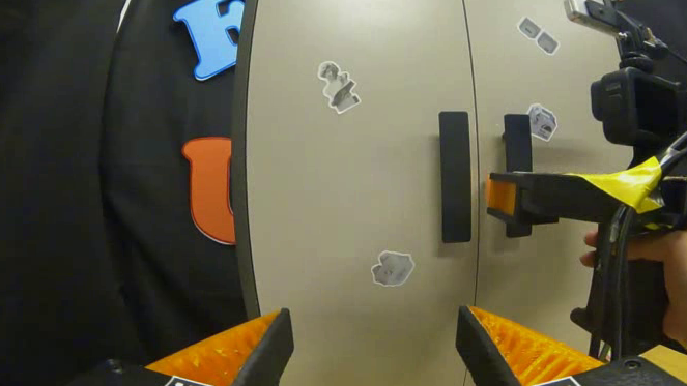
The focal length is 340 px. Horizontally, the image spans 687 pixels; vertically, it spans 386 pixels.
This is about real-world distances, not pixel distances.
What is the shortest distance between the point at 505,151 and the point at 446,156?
0.269ft

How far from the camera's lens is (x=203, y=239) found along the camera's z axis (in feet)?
2.216

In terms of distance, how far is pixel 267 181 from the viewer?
32.5 centimetres

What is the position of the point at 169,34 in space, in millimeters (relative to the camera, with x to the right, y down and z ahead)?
(-455, -433, 662)

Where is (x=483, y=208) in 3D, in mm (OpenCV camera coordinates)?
(147, 20, 327)

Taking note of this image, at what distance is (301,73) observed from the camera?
0.316 m

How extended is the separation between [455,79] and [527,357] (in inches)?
12.19

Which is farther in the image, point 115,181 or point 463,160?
point 115,181

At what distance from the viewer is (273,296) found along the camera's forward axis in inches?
13.33

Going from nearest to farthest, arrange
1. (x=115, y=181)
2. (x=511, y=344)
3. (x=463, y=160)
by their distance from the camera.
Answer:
(x=511, y=344), (x=463, y=160), (x=115, y=181)

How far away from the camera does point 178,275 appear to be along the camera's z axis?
0.672 metres

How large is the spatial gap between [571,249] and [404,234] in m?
0.214

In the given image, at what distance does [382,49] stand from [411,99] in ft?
0.230

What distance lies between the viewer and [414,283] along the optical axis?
1.106 ft

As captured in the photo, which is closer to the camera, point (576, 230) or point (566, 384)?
point (566, 384)

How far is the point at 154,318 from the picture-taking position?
669 millimetres

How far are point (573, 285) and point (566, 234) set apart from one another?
84 mm

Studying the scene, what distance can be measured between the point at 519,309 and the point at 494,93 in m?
0.293

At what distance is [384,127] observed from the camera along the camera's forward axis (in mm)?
323

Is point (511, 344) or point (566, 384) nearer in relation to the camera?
point (566, 384)

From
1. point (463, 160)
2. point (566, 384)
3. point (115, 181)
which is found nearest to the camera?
point (566, 384)

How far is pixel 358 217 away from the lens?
331 millimetres

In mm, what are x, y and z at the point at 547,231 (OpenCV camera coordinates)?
(232, 55, 327)
